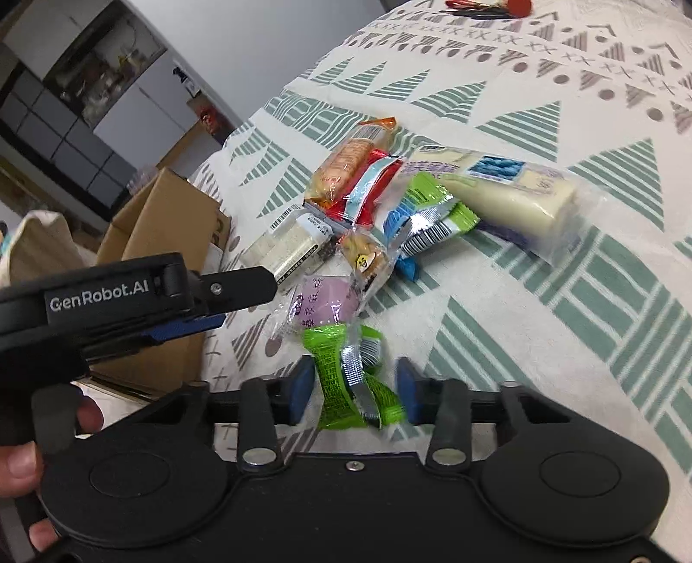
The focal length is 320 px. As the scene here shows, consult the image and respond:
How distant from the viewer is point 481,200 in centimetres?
15.2

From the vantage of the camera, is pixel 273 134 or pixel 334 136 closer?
pixel 334 136

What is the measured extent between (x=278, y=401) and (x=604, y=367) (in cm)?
13.5

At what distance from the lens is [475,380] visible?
5.45 inches

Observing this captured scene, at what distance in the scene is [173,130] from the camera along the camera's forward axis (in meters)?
2.009

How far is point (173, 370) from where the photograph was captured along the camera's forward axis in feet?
0.710

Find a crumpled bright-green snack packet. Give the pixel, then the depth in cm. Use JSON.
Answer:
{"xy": [350, 381], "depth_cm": 12.6}

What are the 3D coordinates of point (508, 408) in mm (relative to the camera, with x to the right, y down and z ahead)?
(40, 32, 74)

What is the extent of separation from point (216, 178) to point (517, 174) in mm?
392

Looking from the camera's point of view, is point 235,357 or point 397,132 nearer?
point 235,357

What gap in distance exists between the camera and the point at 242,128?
0.450m

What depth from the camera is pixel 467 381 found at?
0.140 m

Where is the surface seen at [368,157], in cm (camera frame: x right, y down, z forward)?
(1.0, -10.0, 23.9)

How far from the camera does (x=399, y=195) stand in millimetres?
220

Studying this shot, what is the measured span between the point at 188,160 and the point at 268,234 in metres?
2.123

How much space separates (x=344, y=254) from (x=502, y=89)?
202 mm

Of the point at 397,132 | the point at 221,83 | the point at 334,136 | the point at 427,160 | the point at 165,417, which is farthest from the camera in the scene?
the point at 221,83

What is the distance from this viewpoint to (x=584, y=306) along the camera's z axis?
125mm
